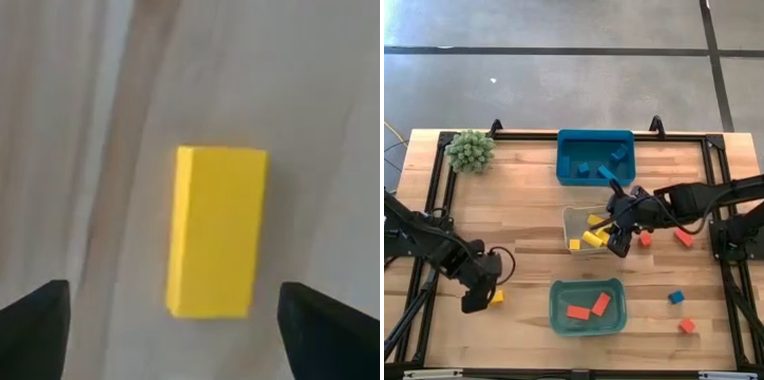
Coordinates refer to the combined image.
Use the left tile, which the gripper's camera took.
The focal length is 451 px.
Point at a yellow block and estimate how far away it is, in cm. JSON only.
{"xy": [218, 229], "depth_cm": 15.4}
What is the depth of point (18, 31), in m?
0.142
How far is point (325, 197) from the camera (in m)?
0.174
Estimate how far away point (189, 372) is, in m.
0.183
